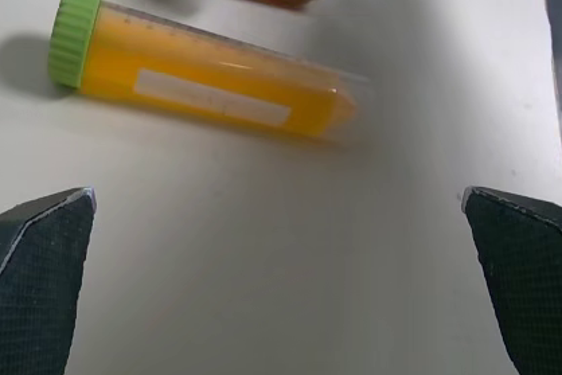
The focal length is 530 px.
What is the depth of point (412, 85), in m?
0.26
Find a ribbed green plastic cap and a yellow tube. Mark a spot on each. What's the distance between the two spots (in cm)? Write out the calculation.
Ribbed green plastic cap: pixel (79, 0), depth ≈ 17.5 cm
Yellow tube: pixel (140, 58), depth ≈ 18.0 cm
Gap across the image ≈ 2.7 cm
Depth gap = 18.0 - 17.5 = 0.5 cm
Distance = √(gap across the image² + depth gap²) = √(2.7² + 0.5²) = 2.7 cm
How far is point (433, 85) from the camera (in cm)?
26.8
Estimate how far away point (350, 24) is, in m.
0.28
